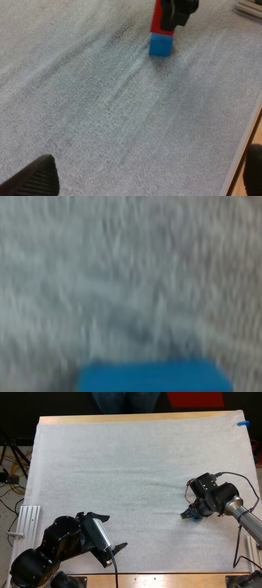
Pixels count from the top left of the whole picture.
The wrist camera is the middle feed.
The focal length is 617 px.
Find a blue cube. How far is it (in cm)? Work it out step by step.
Pixel: (152, 381)
Edge pixels: (77, 380), (225, 377)
Size in the image = √((225 - 77)² + (380 - 377)²) = 148 px
True size ≈ 4.1 cm
Depth = focal length · true size / size in the image = 617 · 4.1 / 148 = 17.1 cm
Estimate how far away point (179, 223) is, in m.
0.179
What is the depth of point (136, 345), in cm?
18.7
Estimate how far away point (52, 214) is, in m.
0.177
